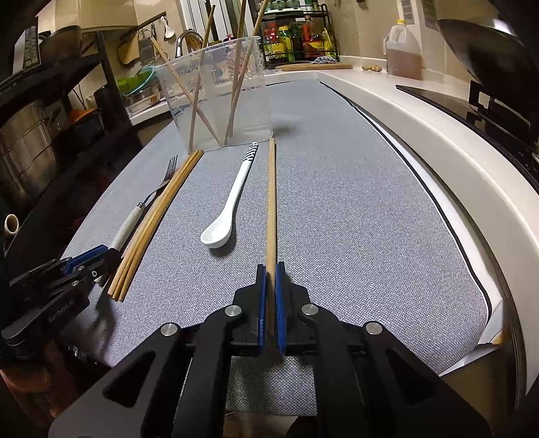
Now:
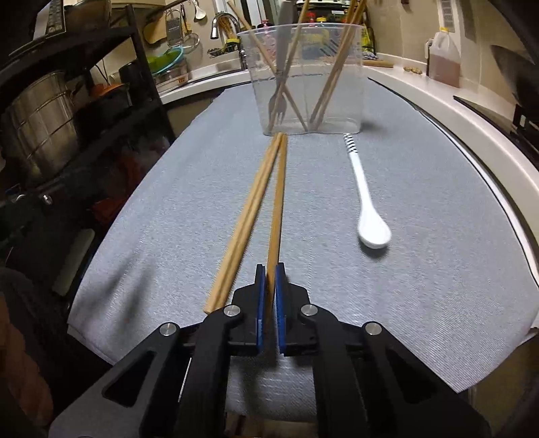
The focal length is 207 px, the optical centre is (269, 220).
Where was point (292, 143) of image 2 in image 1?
[204, 158]
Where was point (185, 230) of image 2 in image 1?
[112, 237]
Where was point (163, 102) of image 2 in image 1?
[133, 123]
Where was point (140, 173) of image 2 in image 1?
hidden
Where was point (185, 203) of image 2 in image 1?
[118, 217]
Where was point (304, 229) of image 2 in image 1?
[178, 232]
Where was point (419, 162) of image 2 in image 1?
[321, 159]
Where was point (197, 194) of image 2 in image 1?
[126, 210]
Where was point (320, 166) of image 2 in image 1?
[215, 177]
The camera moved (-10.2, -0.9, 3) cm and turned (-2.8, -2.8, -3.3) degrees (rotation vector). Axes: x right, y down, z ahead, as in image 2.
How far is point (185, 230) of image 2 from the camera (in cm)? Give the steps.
Match in image 1: (112, 237)
Lens distortion: too large to triangulate
Depth ≈ 17.3 cm
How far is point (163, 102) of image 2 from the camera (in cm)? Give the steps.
Match in image 1: (133, 123)
Lens distortion: too large to triangulate
Depth ≈ 68.4 cm
